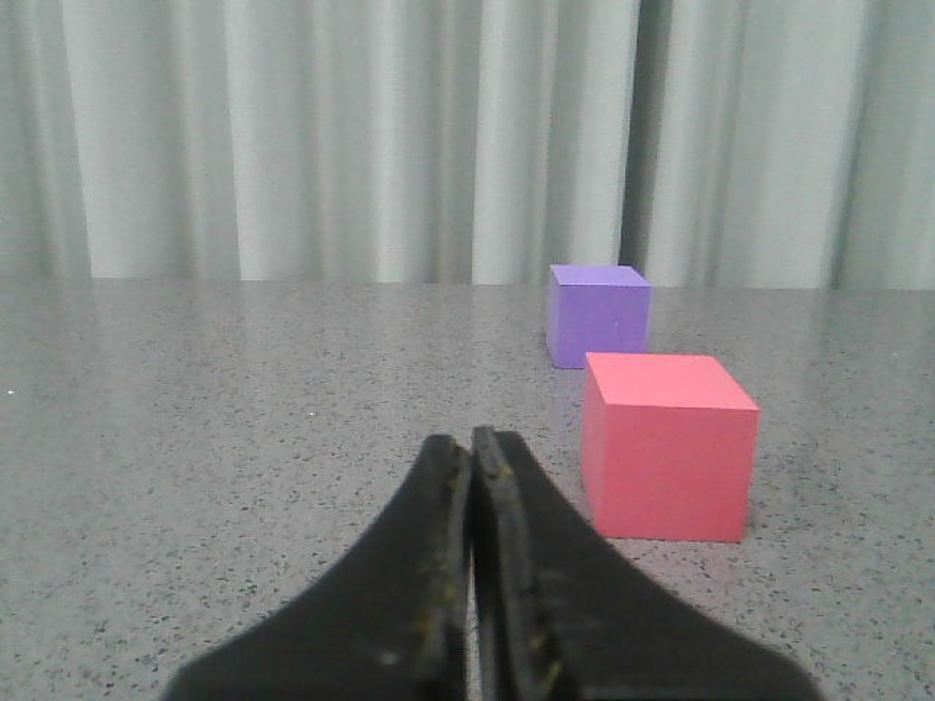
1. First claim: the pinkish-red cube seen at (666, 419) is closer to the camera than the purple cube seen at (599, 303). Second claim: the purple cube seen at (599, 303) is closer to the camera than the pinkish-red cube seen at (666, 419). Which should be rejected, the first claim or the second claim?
the second claim
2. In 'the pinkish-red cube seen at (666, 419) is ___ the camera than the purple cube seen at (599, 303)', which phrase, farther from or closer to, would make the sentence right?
closer to
